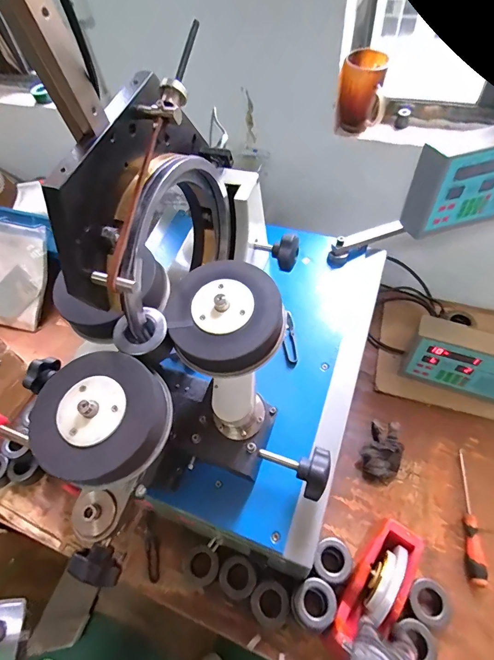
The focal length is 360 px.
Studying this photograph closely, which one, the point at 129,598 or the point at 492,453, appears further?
the point at 129,598

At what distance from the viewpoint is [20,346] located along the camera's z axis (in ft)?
3.151

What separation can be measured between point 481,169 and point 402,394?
0.456 m

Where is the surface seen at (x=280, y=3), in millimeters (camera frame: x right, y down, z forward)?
(53, -514, 567)

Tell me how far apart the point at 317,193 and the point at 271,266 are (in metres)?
0.276

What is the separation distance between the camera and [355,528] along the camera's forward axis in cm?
65.2

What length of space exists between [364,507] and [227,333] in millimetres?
492

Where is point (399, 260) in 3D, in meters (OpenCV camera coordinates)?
(0.366, -0.167, 0.860)

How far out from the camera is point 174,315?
41.0 centimetres

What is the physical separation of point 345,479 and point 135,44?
29.17 inches

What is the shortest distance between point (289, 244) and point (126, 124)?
29.6 centimetres

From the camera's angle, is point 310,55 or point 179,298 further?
point 310,55

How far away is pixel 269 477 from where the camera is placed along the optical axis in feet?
1.701

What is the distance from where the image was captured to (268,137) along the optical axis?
2.505 ft

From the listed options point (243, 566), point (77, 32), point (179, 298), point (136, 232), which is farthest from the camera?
point (243, 566)

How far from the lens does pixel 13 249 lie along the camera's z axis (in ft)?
3.102

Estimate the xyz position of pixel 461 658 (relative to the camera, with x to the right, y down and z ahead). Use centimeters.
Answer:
(32.6, 49.7, 54.4)

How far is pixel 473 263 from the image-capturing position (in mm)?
817

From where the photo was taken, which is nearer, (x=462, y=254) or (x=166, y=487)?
(x=166, y=487)

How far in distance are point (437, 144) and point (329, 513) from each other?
738 mm

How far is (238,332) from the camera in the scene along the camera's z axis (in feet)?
1.296

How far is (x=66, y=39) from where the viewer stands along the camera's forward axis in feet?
0.858

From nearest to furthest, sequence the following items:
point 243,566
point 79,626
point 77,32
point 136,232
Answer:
1. point 77,32
2. point 136,232
3. point 243,566
4. point 79,626
